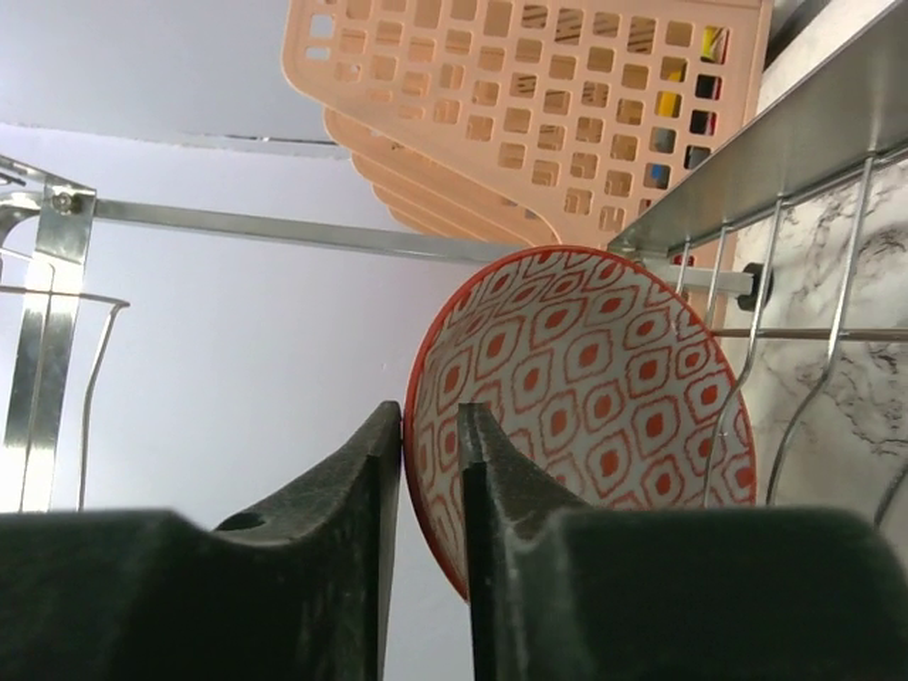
how far till the fingertips are even with the red-patterned bowl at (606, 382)
A: 1 centimeter B: 2 centimeters
-> B
Advance the TCP 13 centimeters along its approach direction: would it remain short of the dish rack at (714, 205)?
A: Yes B: No
-> B
Which way should I jog the tool to line it up with the dish rack at (714, 205), left or right?
A: left B: right
-> B
If the gripper were to line up with the red-patterned bowl, would it shift left or right?
A: right B: left
-> A
